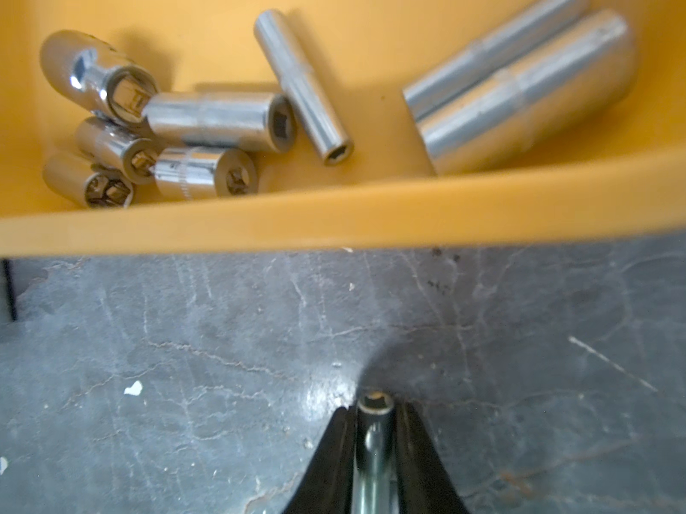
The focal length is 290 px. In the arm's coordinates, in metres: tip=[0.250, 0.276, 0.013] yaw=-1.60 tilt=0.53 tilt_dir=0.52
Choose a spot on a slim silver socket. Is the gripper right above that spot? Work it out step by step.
Slim silver socket: at (374, 418)
Going straight down, the gripper lands at: (376, 420)
Offset right in the image ≈ 0.003 m
Offset up in the image ≈ 0.006 m
Image right, in the arm's axes = (cos(yaw), sin(yaw)) = (cos(-1.60), sin(-1.60)) = (-0.029, -1.000)
Image up, in the arm's axes = (-sin(yaw), cos(yaw)) = (1.000, -0.029)
Move = offset right × image right + offset up × image up = 0.003 × (-0.029, -1.000) + 0.006 × (1.000, -0.029) = (0.006, -0.003) m
Goal = tip + move = (0.250, 0.276) + (0.006, -0.003) = (0.256, 0.273) m
Distance to move = √(0.006² + (-0.003)²) = 0.007 m
Lined up (within 0.02 m)? 0.007 < 0.02, so yes
